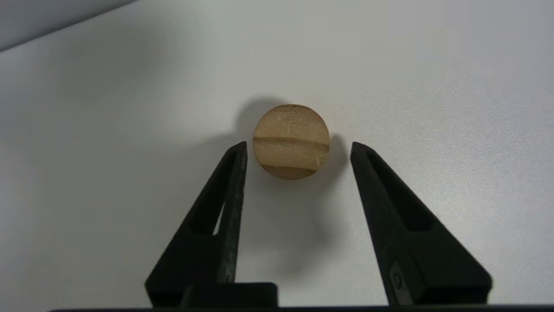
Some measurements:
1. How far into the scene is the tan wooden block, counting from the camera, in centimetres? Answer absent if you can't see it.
12.0 centimetres
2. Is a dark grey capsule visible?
nope
